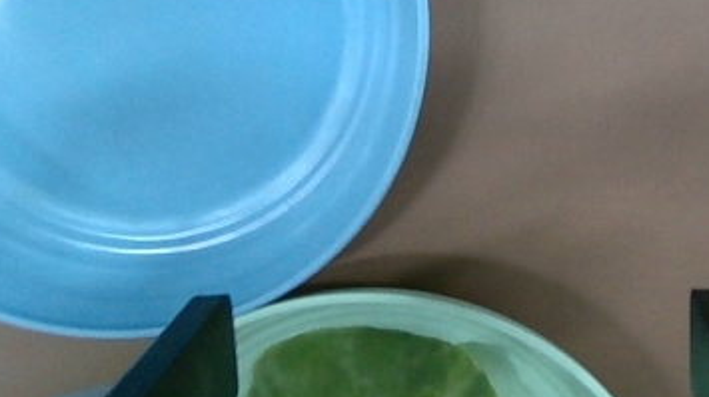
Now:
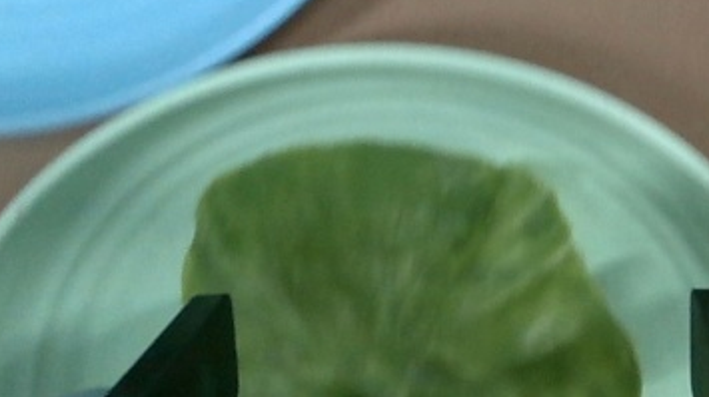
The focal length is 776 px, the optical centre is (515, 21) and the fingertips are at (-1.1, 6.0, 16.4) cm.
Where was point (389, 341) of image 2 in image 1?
out of view
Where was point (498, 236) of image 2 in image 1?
out of view
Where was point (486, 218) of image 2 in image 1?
[442, 383]
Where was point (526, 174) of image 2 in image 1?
[469, 353]
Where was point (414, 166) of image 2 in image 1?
[395, 346]
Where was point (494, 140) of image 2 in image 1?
[450, 329]
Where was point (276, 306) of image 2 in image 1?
out of view
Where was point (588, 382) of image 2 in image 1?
out of view
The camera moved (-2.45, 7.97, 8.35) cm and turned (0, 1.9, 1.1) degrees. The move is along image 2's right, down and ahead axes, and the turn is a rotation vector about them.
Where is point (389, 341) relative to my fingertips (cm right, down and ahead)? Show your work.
Match in image 1: out of view, so can't triangulate
Depth by eye ≈ 16.6 cm
Right of the camera = (x - centre x) · depth / focal length = (389 - 515) · 16.6 / 776 = -2.7 cm
Down from the camera = (y - centre y) · depth / focal length = (341 - 21) · 16.6 / 776 = 6.8 cm
From the fingertips = (right, down, depth) - fingertips = (-2.7, 6.8, 16.6) - (-1.1, 6.0, 16.4) = (-1.6, 0.8, 0.2) cm
Between the fingers? yes
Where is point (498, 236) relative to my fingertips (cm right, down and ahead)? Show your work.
Match in image 1: out of view, so can't triangulate
Depth by eye ≈ 16.6 cm
Right of the camera = (x - centre x) · depth / focal length = (498 - 515) · 16.6 / 776 = -0.4 cm
Down from the camera = (y - centre y) · depth / focal length = (236 - 21) · 16.6 / 776 = 4.6 cm
From the fingertips = (right, down, depth) - fingertips = (-0.4, 4.6, 16.6) - (-1.1, 6.0, 16.4) = (0.7, -1.4, 0.2) cm
Between the fingers? maybe
